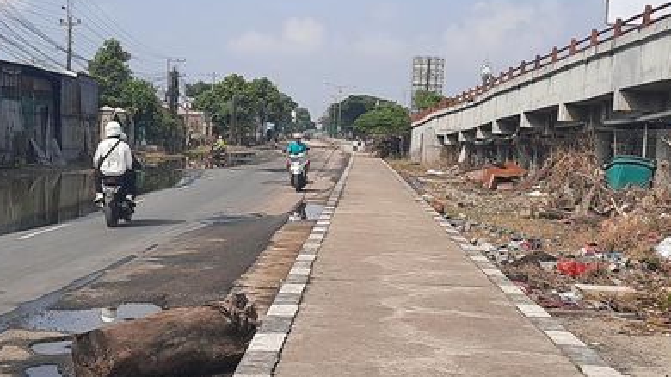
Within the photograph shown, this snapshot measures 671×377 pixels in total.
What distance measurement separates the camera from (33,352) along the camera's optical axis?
741 cm

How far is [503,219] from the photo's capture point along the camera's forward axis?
2156 centimetres

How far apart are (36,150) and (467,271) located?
37544mm

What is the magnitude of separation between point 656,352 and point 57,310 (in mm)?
5602

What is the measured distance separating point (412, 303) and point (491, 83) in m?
38.3

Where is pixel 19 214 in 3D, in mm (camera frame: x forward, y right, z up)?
(20396, -6983, -568)

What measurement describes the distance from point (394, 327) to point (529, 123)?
104ft

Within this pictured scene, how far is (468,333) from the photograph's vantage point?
24.9ft

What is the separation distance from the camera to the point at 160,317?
671cm

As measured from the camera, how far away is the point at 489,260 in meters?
12.6

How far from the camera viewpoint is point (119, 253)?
1340 cm

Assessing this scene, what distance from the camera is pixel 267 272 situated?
38.1ft

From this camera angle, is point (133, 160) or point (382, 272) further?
point (133, 160)

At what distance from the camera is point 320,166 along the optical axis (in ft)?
173

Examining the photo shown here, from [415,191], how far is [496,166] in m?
8.36

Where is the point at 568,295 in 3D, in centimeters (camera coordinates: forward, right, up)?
(1106, 273, -125)

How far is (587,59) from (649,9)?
4.91 meters

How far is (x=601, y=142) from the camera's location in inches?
1161

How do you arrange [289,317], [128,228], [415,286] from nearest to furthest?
[289,317] → [415,286] → [128,228]

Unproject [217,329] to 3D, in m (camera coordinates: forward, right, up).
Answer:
(6.86, -0.87, -1.04)

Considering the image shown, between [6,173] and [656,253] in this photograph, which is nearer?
[656,253]

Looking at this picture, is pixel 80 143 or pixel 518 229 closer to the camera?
pixel 518 229

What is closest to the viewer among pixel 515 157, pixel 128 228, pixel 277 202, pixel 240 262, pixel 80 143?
pixel 240 262
